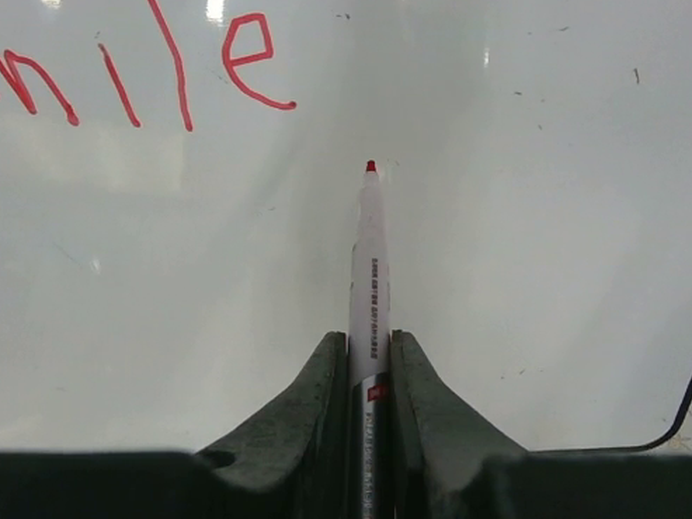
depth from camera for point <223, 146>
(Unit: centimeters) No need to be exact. 25 cm
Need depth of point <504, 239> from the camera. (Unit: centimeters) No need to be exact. 27 cm
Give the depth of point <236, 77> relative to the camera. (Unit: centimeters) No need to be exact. 24 cm
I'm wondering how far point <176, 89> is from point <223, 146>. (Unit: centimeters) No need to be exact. 3 cm
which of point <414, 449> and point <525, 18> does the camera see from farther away Point <525, 18>
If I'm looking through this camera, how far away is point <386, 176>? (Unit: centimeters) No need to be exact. 26 cm
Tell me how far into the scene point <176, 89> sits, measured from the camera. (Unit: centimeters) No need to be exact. 24 cm
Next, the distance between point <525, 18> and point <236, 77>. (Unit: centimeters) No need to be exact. 11 cm
